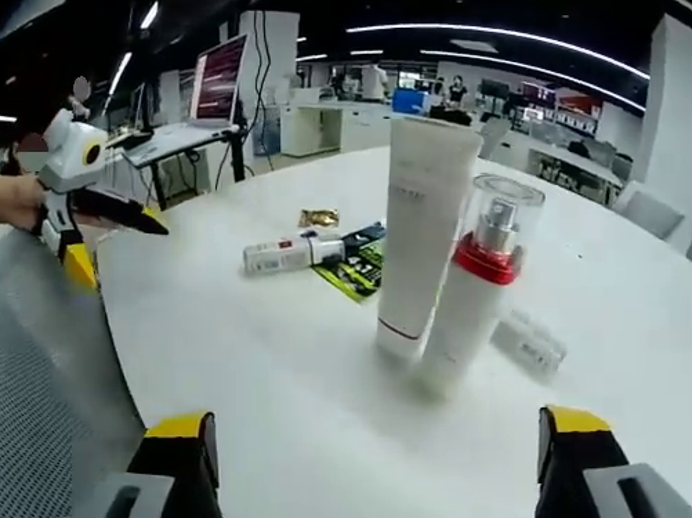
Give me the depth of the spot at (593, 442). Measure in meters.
0.051
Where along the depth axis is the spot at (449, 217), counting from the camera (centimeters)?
16.5
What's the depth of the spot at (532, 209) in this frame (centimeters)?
12.2
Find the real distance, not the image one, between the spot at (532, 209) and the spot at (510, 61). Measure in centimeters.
679.9
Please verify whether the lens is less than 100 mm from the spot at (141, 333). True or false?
False
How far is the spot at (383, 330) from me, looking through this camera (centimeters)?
24.0
